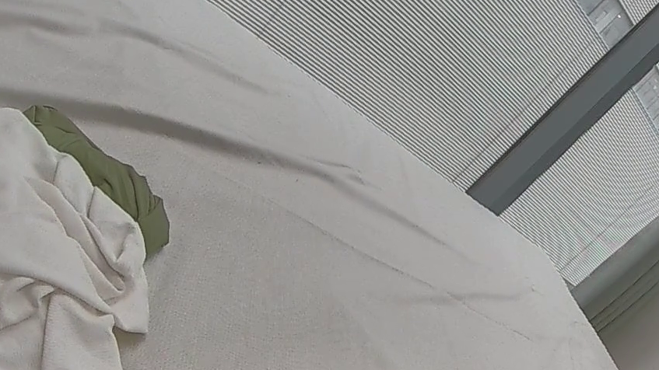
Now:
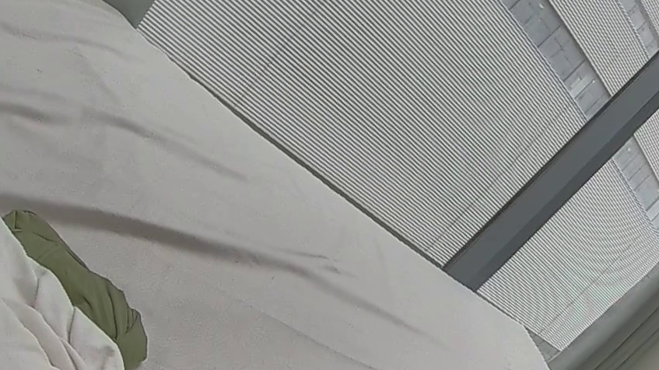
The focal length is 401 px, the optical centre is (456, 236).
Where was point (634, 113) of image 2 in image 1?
[657, 42]
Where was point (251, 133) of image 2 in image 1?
[269, 55]
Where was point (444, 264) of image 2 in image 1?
[466, 188]
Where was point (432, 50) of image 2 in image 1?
out of view
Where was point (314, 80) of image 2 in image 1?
[332, 2]
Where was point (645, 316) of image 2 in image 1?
out of view
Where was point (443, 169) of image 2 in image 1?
[464, 94]
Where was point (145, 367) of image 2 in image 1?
[167, 252]
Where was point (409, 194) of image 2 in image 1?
[430, 119]
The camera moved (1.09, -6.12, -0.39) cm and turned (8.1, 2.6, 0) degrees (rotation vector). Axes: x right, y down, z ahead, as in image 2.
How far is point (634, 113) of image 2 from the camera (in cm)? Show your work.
Match in image 1: (657, 42)
Lens distortion: too large to triangulate
Depth ≈ 136.5 cm
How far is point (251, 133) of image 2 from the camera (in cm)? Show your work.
Match in image 1: (269, 55)
Lens distortion: too large to triangulate
Depth ≈ 91.5 cm
